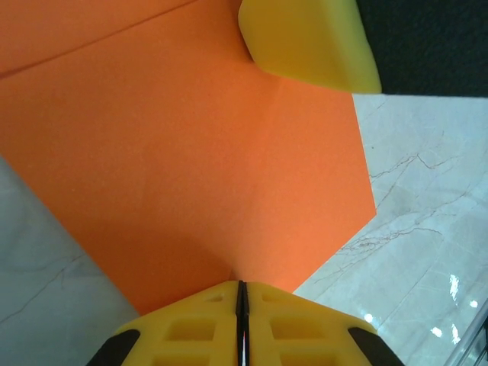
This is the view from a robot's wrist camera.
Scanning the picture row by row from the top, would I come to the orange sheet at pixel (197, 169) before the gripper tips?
Yes.
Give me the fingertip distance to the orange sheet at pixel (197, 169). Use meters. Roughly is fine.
Approximately 0.04 m.
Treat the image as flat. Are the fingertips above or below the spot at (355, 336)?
Above.
